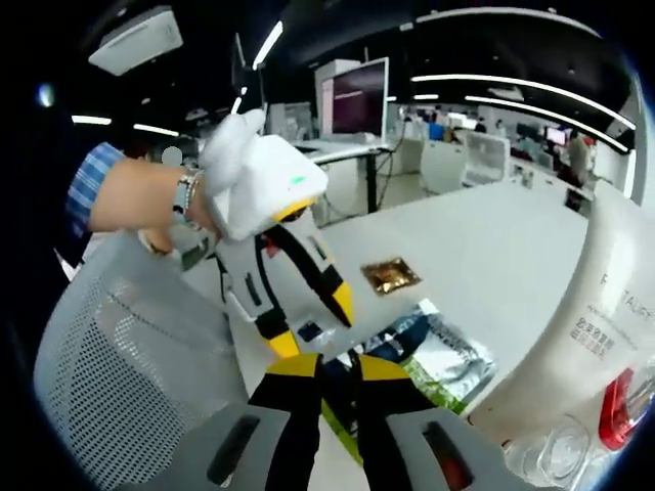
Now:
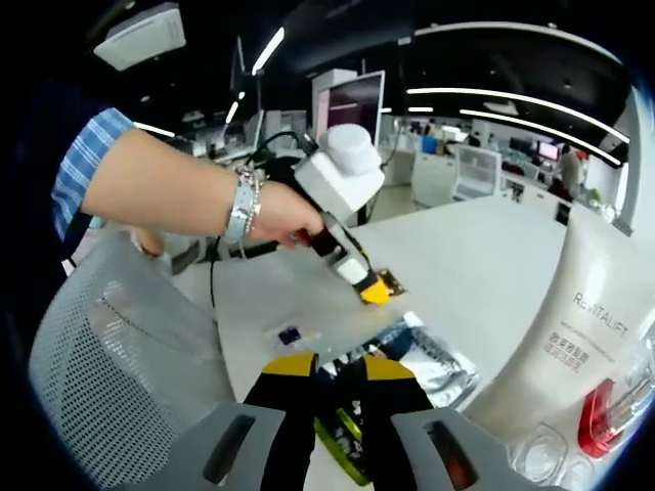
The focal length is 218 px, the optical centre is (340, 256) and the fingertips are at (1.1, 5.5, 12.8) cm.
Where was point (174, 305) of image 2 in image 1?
[185, 300]
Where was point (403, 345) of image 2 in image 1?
[420, 333]
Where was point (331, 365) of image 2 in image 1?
[345, 356]
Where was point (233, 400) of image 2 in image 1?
[246, 392]
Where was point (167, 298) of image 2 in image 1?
[178, 293]
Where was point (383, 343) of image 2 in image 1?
[398, 332]
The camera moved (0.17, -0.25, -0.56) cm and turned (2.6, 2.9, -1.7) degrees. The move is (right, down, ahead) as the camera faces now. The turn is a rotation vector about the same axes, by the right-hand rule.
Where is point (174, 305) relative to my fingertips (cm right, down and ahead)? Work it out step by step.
Match in image 1: (185, 300)
Lens distortion: too large to triangulate
Depth by eye ≈ 19.4 cm
Right of the camera ≈ -19.3 cm
Down from the camera ≈ 5.7 cm
Offset = (right, down, depth) - fingertips = (-19.3, 5.7, 19.4) - (1.1, 5.5, 12.8) = (-20.4, 0.2, 6.6) cm
Between the fingers? no
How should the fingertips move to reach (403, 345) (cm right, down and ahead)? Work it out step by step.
Match in image 1: (420, 333)
Lens distortion: small
Corrected for the turn = (420, 333) rotated by (-2.6, -2.9, 1.7) degrees = (407, 345)
Disparity in x = 407 - 403 = 4 px, too small to triangulate
Depth by eye ≈ 20.6 cm
Right of the camera ≈ 6.6 cm
Down from the camera ≈ 9.3 cm
Offset = (right, down, depth) - fingertips = (6.6, 9.3, 20.6) - (1.1, 5.5, 12.8) = (5.5, 3.8, 7.8) cm
Between the fingers? no
